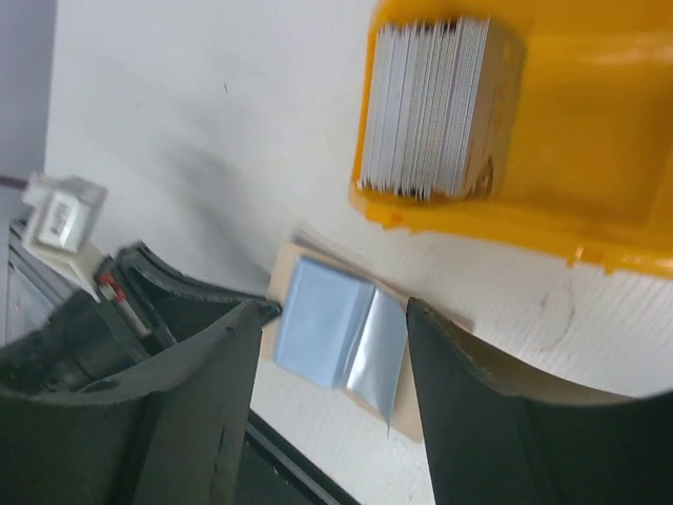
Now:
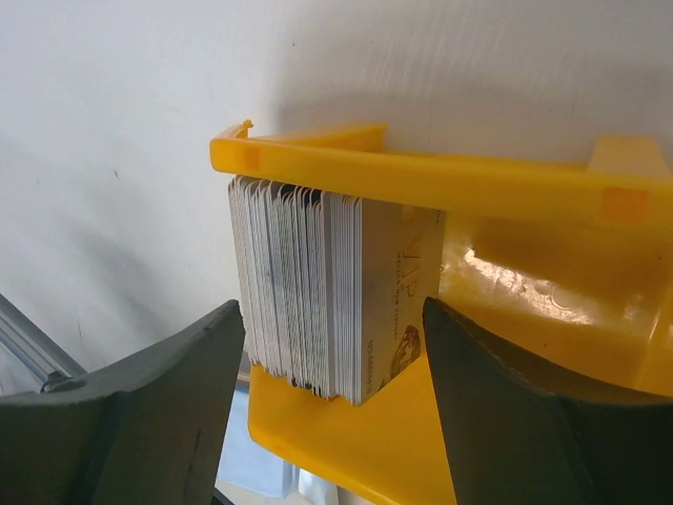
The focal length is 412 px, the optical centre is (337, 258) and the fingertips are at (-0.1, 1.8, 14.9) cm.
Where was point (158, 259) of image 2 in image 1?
[247, 163]
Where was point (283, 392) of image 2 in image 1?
[389, 199]
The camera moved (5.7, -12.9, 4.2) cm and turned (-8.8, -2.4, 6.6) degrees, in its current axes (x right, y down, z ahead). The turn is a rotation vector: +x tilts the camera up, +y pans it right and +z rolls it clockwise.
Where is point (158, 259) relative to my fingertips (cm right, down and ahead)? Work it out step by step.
Same point in image 1: (247, 163)
Lens distortion: small
Corrected for the turn = (247, 163) rotated by (8.8, 2.4, -6.6) degrees = (247, 105)
Disparity in y = 105 − 259 = -154 px
Pixels from centre = 105 − 258 = -153 px
Depth = (focal length × move down − pixels from centre × move ahead) ÷ disparity = (412 × (-12.9) − (-153) × 4.2) ÷ (-154) = (-5314.8 − (-642.6)) ÷ (-154) = -4672.2 ÷ (-154) = 30.3 cm
Right of the camera = (x − centre x) × depth ÷ focal length = (158 − 337) × 30.3 ÷ 412 = -13.2 cm
Down from the camera = (y − centre y) × depth ÷ focal length = (259 − 258) × 30.3 ÷ 412 = 0.1 cm
Offset = (right, down, depth) − fingertips = (-13.2, 0.1, 30.3) − (-0.1, 1.8, 14.9) = (-13.1, -1.7, 15.4) cm
Between the fingers? no
